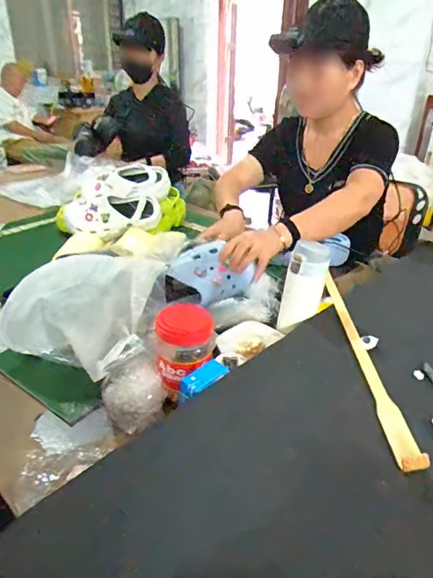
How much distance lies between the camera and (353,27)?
3.303ft

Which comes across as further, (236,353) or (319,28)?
(319,28)

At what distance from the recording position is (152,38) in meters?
1.600

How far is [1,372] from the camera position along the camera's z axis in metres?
0.732

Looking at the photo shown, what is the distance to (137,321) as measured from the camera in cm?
74.5

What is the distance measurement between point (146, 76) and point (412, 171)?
5.629 feet

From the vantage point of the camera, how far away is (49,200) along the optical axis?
1.429m

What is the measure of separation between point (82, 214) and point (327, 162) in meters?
0.679

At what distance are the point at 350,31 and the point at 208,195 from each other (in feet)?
2.817

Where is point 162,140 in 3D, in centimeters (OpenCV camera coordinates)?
(-23.4, -64.4, 183.4)

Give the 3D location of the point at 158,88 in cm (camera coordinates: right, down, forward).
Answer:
(-24.0, -82.8, 174.5)

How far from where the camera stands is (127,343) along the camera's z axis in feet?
2.152

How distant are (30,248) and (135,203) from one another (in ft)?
1.247

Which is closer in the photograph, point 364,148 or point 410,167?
point 364,148

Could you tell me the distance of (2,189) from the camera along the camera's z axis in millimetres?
1373

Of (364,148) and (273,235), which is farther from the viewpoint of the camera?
(364,148)

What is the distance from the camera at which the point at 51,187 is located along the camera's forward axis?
1404 millimetres

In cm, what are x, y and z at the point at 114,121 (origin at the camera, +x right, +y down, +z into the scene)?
(-39.0, -63.8, 161.1)

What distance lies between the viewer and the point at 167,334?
618 millimetres

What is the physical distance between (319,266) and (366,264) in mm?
508

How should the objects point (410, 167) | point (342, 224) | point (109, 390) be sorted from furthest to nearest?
point (410, 167) → point (342, 224) → point (109, 390)

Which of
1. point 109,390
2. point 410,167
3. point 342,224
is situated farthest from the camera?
point 410,167

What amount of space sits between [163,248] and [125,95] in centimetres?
79.5
